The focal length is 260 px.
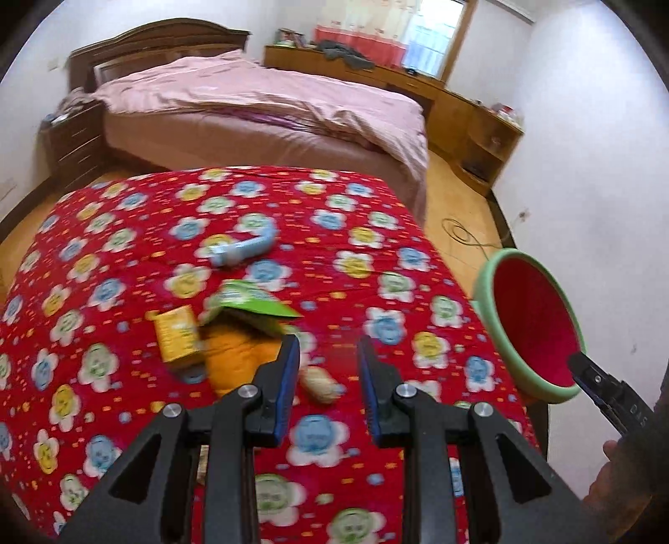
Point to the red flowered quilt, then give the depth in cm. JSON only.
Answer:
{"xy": [368, 234], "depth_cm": 29.7}

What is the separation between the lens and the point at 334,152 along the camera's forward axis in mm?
790

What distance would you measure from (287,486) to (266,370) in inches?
3.91

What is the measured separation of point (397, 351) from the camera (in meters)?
0.20

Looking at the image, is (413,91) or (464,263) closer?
(464,263)

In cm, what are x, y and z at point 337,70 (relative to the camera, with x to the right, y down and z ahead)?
(7.3, -249.0, 236.5)

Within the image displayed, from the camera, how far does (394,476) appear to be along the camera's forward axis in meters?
0.13

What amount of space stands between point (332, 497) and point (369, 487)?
2.6 centimetres

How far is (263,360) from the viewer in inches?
6.12

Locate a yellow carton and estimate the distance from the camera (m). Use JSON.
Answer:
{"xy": [176, 335], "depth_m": 0.151}

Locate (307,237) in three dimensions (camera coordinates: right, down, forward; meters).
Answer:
(-0.025, -0.042, 0.272)

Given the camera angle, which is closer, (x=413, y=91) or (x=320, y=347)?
(x=320, y=347)

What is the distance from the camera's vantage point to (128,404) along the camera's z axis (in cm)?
12.2

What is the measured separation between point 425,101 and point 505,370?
314.6 cm

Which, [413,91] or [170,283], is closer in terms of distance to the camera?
[170,283]

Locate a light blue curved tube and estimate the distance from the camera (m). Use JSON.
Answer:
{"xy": [247, 249], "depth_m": 0.221}

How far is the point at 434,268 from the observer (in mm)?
280

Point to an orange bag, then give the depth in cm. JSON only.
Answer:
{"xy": [241, 360], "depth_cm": 14.7}

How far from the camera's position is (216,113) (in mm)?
830

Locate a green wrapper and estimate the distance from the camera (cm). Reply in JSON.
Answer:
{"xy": [251, 299], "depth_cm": 16.9}

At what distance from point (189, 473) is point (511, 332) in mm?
548

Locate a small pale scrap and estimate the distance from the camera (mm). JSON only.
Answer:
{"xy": [320, 385], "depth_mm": 160}

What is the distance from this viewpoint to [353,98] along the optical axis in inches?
46.90
